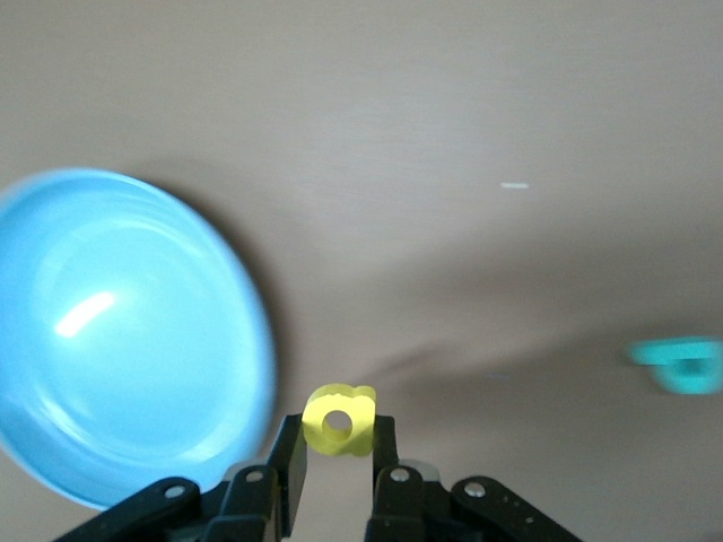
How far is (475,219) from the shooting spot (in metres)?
0.213

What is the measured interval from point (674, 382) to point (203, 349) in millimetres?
237

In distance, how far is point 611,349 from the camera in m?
0.208

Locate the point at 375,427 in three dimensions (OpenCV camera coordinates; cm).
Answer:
(0.4, 5.2, 14.9)

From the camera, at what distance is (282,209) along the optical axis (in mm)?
231

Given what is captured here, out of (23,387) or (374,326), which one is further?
(23,387)

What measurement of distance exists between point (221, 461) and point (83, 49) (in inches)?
9.56

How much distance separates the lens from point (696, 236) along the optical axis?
194 millimetres

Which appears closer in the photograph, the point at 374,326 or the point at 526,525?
the point at 526,525

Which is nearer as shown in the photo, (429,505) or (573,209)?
(429,505)

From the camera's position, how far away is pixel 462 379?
0.740ft

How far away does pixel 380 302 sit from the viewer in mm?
228

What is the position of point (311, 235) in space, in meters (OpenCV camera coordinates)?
(-0.028, -0.021, 0.230)

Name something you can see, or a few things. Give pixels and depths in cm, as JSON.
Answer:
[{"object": "blue plate", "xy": [124, 339], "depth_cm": 25.6}]

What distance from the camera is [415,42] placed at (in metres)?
0.206

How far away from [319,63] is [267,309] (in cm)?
13.1

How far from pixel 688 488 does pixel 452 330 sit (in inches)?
5.34

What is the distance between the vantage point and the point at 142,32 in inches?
9.21
